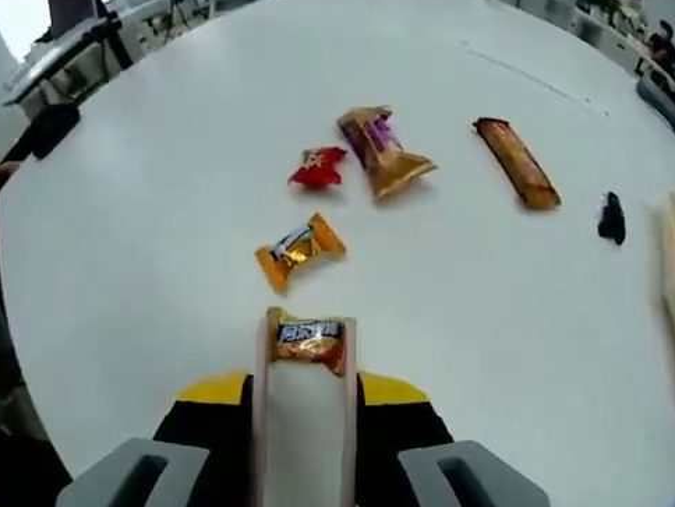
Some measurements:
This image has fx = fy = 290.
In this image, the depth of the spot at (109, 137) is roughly 0.24 meters.
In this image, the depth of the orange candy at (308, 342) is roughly 0.13 meters.
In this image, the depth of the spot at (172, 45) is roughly 0.38 meters.
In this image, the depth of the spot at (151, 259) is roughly 0.16 meters.
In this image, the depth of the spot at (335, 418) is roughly 0.12 meters.
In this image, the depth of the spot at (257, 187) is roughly 0.18 meters.
